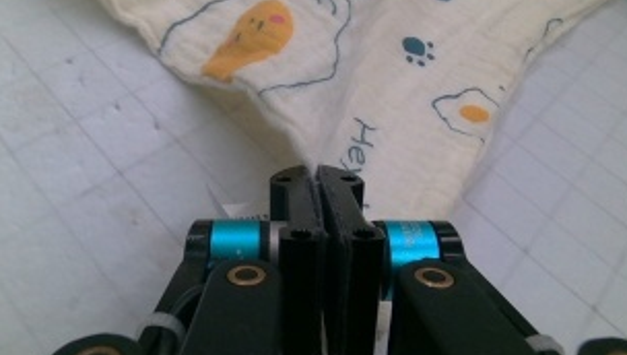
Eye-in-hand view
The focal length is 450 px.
Input: How much distance separates the camera from the cloth at 368,38?
Output: 7.3 inches
Input: If you measured from the camera, would the point at 529,9 or the point at 374,89 be closer?
Output: The point at 374,89
Input: Checking: how far is the point at 475,5 from my camera right now?
Output: 8.8 inches
Input: is the point at 578,133 more distant from the lens than the point at 359,234
True or false?
Output: True
